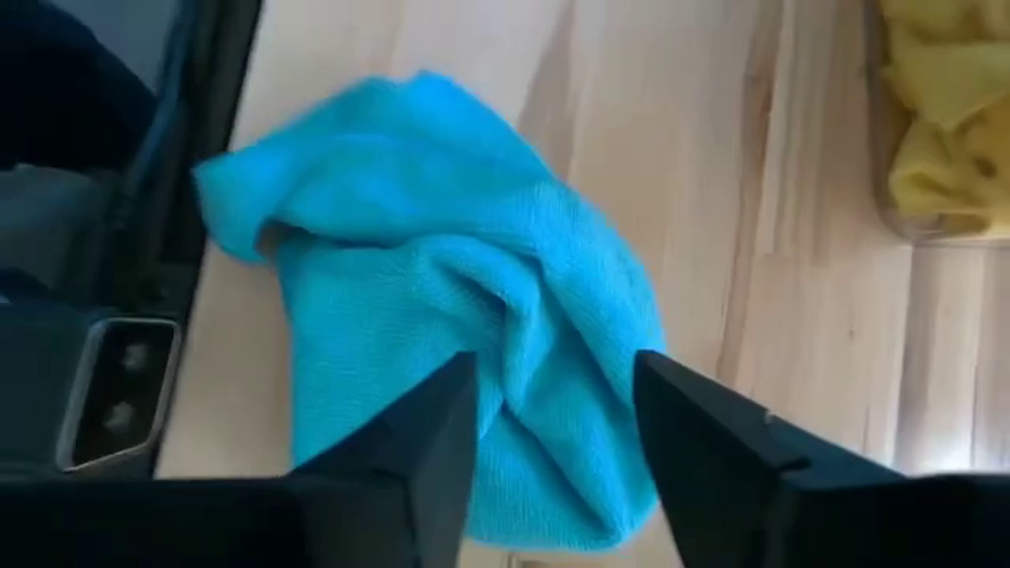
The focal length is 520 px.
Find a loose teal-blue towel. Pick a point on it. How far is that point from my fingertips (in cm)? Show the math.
Where the fingertips would meet: at (564, 372), depth ≈ 10.9 cm
Loose teal-blue towel: at (458, 316), depth ≈ 16.6 cm
Ahead = object depth − fingertip depth = 16.6 − 10.9 = 5.7 cm
Right of the fingertips ≈ -2.8 cm
Down from the fingertips ≈ -0.8 cm
Distance = √(ahead² + right² + down²) = √(5.7² + (-2.8)² + (-0.8)²) = 6.4 cm
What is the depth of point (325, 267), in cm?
16.6
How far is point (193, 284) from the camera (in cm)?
18.9
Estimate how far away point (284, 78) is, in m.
0.205
